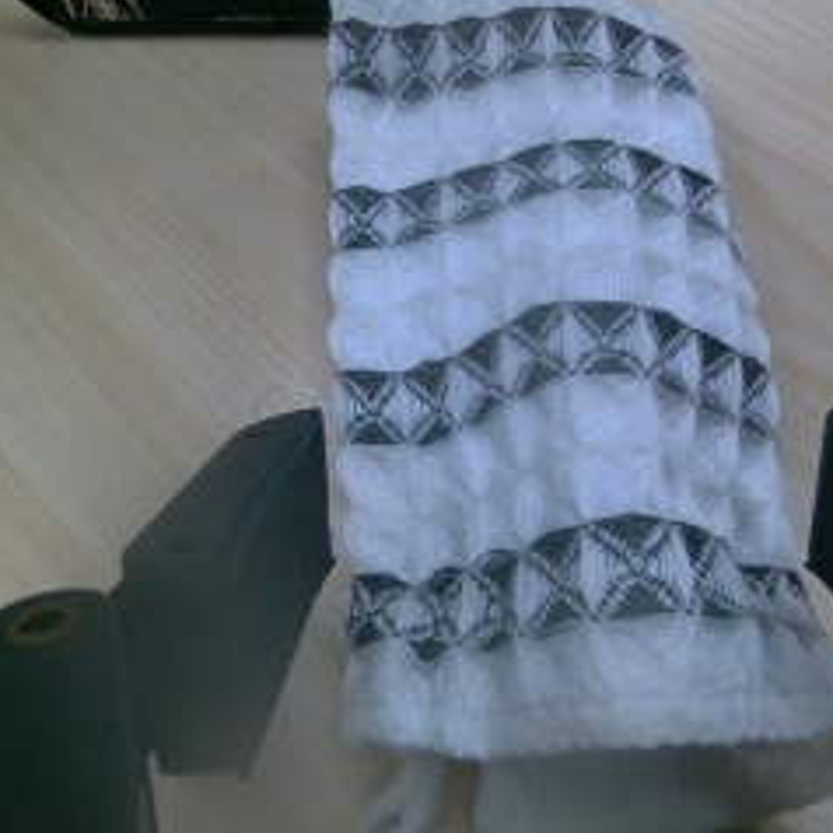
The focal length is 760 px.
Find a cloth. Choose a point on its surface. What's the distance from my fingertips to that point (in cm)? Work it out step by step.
Where the fingertips would meet: at (563, 456), depth ≈ 11.2 cm
Cloth: at (600, 652), depth ≈ 8.2 cm
Ahead = object depth - fingertip depth = 8.2 - 11.2 = -3.0 cm
Right of the fingertips ≈ 0.2 cm
Down from the fingertips ≈ 1.9 cm
Distance = √(ahead² + right² + down²) = √((-3.0)² + 0.2² + 1.9²) = 3.6 cm
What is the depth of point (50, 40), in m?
0.19
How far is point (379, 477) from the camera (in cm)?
11.6
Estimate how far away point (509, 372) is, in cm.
11.0
